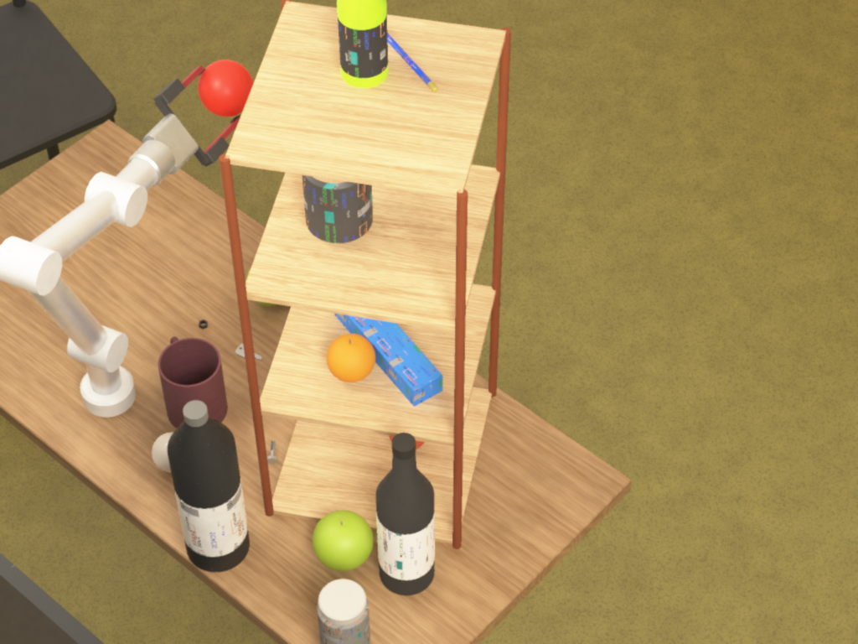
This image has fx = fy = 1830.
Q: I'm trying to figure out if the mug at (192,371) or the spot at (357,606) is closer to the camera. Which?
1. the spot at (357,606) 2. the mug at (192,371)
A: 1
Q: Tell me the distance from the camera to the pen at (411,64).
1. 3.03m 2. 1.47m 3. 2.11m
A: 3
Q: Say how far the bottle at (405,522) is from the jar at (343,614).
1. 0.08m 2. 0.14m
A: 2
